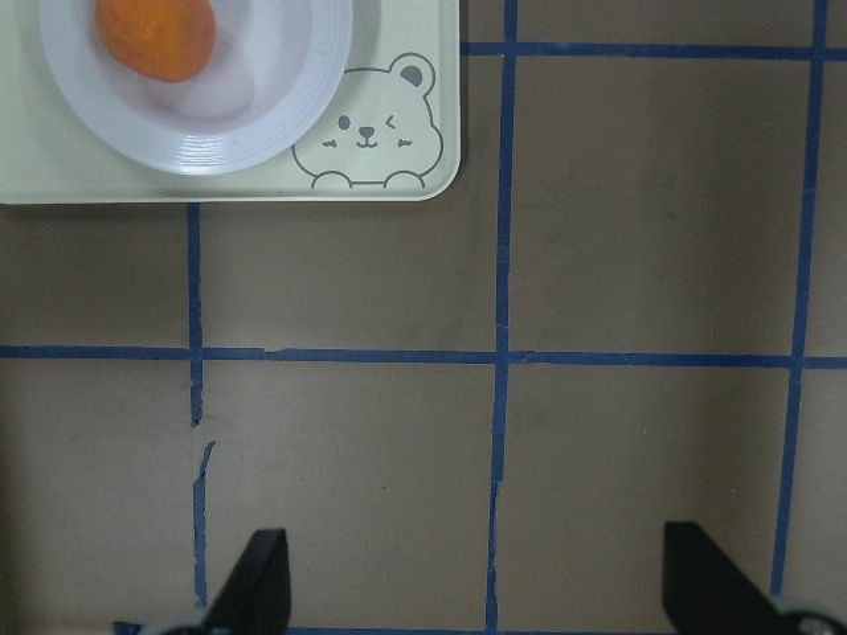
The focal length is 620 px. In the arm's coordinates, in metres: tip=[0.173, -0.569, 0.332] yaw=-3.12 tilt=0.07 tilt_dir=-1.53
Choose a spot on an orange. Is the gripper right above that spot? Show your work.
Orange: at (163, 39)
Where the gripper would land: (443, 371)
Gap right in the image: about -0.185 m
Gap up in the image: about 0.237 m
Image right, in the arm's axes = (cos(yaw), sin(yaw)) = (cos(-3.12), sin(-3.12)) = (-1.000, -0.022)
Image up, in the arm's axes = (-sin(yaw), cos(yaw)) = (0.022, -1.000)
Move = gap right * image right + gap up * image up = -0.185 * (-1.000, -0.022) + 0.237 * (0.022, -1.000) = (0.190, -0.233) m
New position = tip + move = (0.173, -0.569) + (0.190, -0.233) = (0.363, -0.802) m
Length of the move = sqrt(0.190^2 + (-0.233)^2) = 0.301 m
Lined up (within 0.02 m)? 0.301 >= 0.02, so no
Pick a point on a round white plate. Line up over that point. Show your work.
Round white plate: at (269, 80)
Where the gripper would land: (443, 371)
Gap right in the image: about -0.129 m
Gap up in the image: about 0.228 m
Image right, in the arm's axes = (cos(yaw), sin(yaw)) = (cos(-3.12), sin(-3.12)) = (-1.000, -0.022)
Image up, in the arm's axes = (-sin(yaw), cos(yaw)) = (0.022, -1.000)
Move = gap right * image right + gap up * image up = -0.129 * (-1.000, -0.022) + 0.228 * (0.022, -1.000) = (0.134, -0.225) m
New position = tip + move = (0.173, -0.569) + (0.134, -0.225) = (0.307, -0.794) m
Length of the move = sqrt(0.134^2 + (-0.225)^2) = 0.262 m
Lined up already (within 0.02 m)? 0.262 >= 0.02, so no
